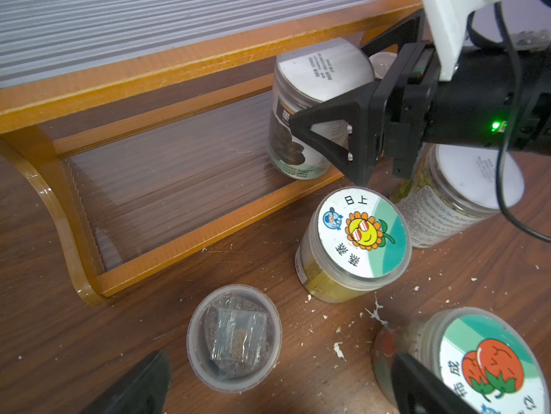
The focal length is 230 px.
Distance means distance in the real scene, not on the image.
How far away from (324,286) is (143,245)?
0.636ft

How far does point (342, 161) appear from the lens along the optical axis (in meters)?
0.190

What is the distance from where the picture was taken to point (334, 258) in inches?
7.05

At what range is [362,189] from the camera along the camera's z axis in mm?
210

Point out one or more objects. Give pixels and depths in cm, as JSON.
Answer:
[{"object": "packet-filled tub", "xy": [233, 333], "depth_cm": 16.6}, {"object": "shelf", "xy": [159, 71], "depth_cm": 14.5}]

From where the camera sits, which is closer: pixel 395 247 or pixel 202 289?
pixel 395 247

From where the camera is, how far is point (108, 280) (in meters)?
0.213

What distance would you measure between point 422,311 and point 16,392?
389 mm

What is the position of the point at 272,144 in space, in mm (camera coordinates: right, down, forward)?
(-4, -64, 263)

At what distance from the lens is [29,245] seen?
237 millimetres

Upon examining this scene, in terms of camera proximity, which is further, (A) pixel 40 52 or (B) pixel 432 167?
(B) pixel 432 167

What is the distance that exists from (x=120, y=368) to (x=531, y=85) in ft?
1.138

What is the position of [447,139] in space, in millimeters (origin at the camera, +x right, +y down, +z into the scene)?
(115, -41, 158)

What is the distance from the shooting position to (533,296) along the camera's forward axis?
0.913 ft

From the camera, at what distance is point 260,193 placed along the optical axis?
29.3 centimetres

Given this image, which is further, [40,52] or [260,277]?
[260,277]

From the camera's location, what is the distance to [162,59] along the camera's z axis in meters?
0.149

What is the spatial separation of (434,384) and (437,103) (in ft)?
0.484
